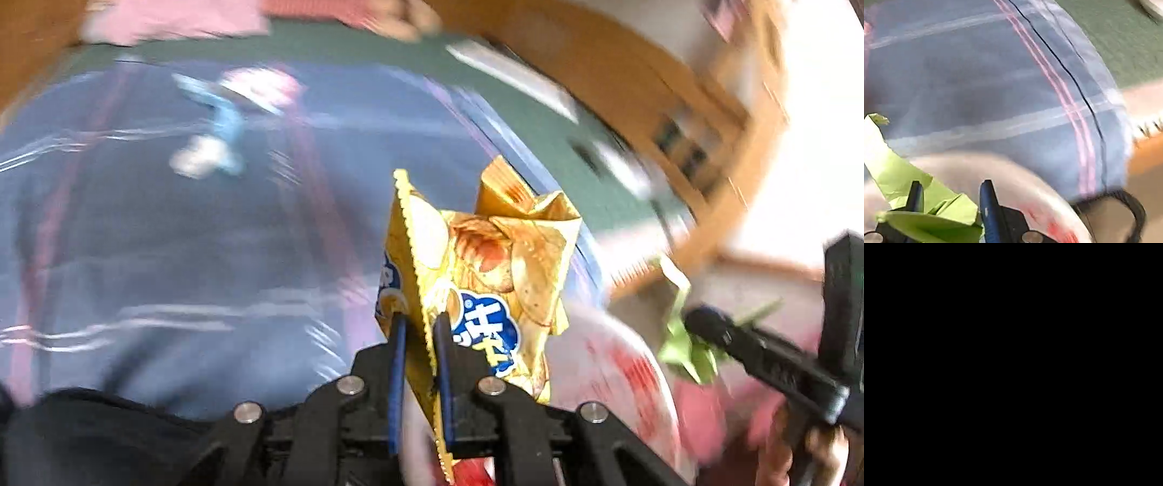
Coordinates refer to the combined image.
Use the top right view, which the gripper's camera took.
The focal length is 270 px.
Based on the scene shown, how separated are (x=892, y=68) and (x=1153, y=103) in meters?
0.477

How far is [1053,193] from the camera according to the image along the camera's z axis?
238mm

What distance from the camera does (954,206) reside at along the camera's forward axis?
124mm

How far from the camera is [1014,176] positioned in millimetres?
256

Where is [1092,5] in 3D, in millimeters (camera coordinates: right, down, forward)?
(215, -292, 620)

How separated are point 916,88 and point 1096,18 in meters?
0.438

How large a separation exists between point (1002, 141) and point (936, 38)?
11.69 inches

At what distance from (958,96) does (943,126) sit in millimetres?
60

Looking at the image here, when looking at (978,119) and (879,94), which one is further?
(879,94)

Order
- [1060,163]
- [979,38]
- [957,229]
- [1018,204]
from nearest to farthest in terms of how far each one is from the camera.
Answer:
1. [957,229]
2. [1018,204]
3. [1060,163]
4. [979,38]

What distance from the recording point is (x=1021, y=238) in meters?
0.082

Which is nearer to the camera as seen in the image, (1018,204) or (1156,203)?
(1018,204)

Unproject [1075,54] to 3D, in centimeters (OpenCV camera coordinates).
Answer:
(11.7, -12.0, 46.9)

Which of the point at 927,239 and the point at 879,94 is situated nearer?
the point at 927,239

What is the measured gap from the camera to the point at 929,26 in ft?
1.832

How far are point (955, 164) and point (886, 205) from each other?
3.96 inches

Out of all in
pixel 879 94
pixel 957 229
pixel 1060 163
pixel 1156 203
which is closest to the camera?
pixel 957 229

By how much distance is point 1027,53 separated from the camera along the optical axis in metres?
0.472

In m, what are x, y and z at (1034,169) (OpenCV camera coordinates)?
(0.029, 0.062, 0.342)

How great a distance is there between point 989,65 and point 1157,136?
0.311 metres

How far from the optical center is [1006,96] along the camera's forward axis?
1.323 feet

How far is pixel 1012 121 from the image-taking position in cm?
37.2

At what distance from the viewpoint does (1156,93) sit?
42.2 cm
